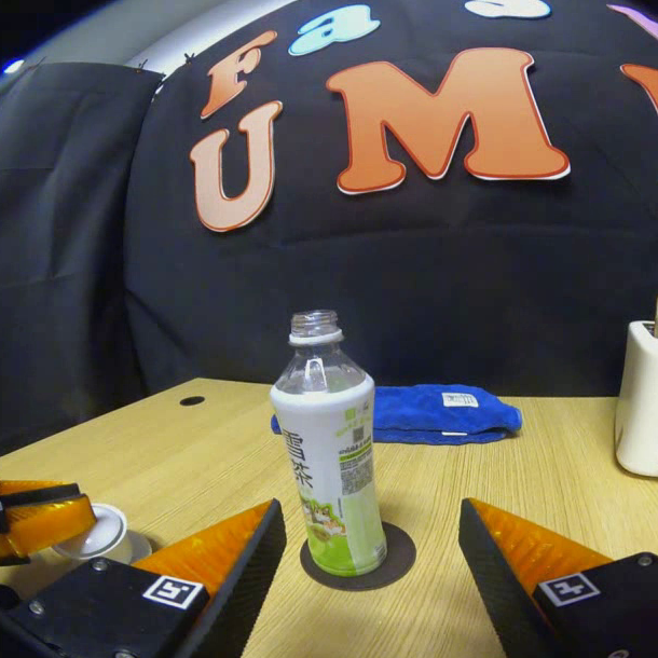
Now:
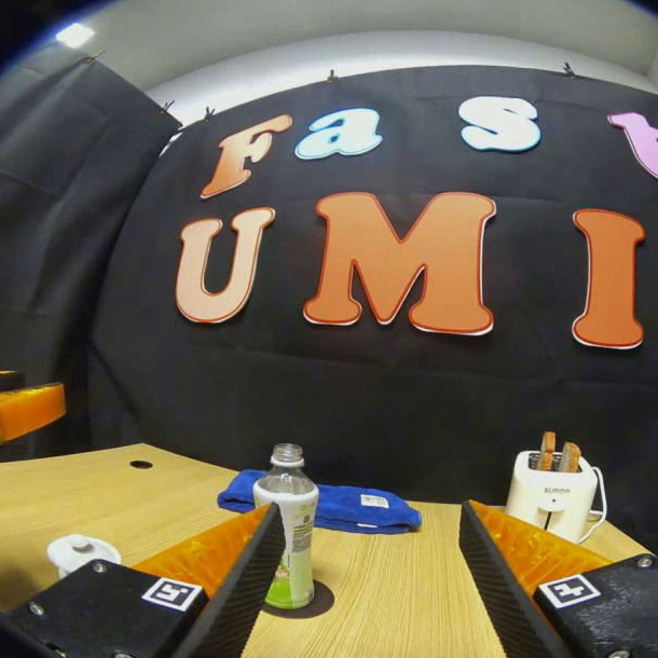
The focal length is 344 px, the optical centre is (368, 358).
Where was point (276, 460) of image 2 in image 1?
[297, 336]
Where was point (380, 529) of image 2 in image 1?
[471, 437]
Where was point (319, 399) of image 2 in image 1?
[378, 284]
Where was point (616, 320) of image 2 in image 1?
out of view
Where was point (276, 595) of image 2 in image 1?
[331, 560]
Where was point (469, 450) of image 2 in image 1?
[569, 323]
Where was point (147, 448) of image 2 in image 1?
[200, 381]
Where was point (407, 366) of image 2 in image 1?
[476, 223]
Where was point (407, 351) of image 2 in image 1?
[472, 206]
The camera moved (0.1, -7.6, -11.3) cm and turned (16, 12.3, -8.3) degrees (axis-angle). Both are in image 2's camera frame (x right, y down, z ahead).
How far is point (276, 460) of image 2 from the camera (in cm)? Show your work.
In image 1: (297, 336)
Lens distortion: too large to triangulate
Depth by eye ≈ 28.7 cm
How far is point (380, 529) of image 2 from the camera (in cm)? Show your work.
In image 1: (471, 437)
Lens distortion: too large to triangulate
Depth by eye ≈ 48.7 cm
